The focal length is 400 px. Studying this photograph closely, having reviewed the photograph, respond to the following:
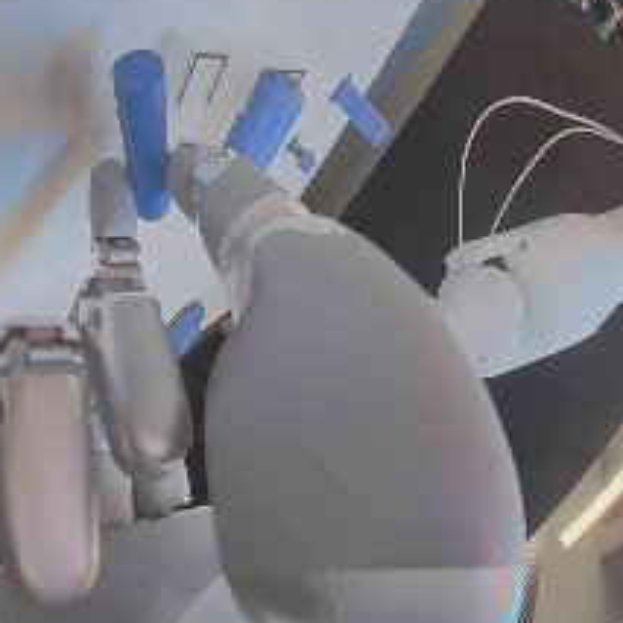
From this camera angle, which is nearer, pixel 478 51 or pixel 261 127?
pixel 261 127

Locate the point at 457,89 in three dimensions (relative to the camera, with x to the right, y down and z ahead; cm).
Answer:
(28.7, -31.8, 68.2)

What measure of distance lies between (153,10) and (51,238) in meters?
0.083

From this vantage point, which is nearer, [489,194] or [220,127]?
[220,127]

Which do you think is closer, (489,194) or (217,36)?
(217,36)

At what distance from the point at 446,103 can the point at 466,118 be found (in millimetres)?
44

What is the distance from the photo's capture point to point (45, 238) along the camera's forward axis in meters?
0.128

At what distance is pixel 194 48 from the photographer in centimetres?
13.1

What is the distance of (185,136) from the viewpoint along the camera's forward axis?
0.484 ft

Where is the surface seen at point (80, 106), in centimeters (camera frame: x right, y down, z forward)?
(-7.2, -5.4, 10.3)

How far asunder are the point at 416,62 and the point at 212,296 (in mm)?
342

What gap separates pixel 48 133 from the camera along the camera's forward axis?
98 mm

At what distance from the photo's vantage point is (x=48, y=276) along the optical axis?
0.473ft

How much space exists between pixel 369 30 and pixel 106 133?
0.218 m

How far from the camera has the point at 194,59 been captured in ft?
0.402

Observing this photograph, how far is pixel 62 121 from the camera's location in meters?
0.100

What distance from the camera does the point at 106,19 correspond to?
0.090 metres

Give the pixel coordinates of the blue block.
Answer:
(141, 124)
